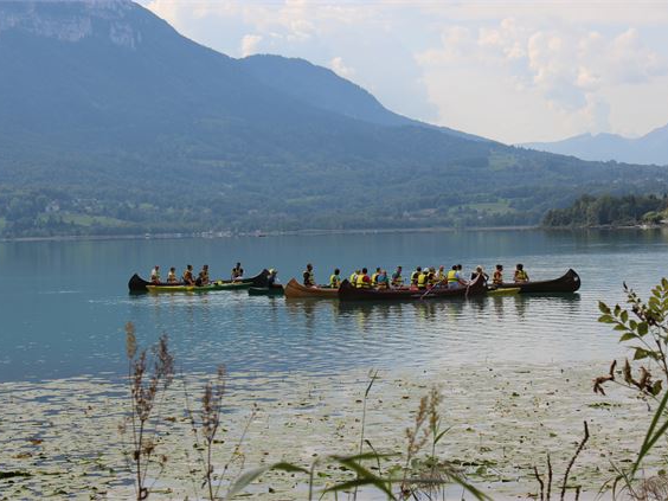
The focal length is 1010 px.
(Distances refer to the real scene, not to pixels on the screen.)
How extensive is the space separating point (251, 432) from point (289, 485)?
438cm

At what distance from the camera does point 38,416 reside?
2401 cm

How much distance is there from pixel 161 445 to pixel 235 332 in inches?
926

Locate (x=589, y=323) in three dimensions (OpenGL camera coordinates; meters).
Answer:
(10.60, -3.05, -41.73)

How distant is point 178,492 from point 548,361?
17.1 meters

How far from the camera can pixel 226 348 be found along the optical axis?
37.5 meters

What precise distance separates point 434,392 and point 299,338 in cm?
3169

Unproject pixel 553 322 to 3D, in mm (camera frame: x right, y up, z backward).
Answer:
(9324, -3068, -42649)

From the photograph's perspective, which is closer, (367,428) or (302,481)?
(302,481)

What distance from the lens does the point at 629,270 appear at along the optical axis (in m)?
78.2

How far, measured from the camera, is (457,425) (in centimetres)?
2086

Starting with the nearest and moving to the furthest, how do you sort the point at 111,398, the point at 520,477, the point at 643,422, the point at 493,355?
1. the point at 520,477
2. the point at 643,422
3. the point at 111,398
4. the point at 493,355

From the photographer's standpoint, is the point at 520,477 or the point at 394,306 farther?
the point at 394,306

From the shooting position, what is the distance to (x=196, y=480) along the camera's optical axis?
56.9 feet

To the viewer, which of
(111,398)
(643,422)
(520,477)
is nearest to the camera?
(520,477)

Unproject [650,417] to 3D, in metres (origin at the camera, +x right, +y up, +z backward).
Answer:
(6.54, -3.45, -20.72)

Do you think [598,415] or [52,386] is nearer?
[598,415]

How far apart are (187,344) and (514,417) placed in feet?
69.0

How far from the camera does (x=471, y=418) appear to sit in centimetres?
2151

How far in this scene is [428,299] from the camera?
5318 cm

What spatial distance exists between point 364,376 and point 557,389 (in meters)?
6.01

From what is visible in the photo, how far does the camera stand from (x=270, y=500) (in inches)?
612

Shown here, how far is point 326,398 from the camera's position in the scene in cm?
2488
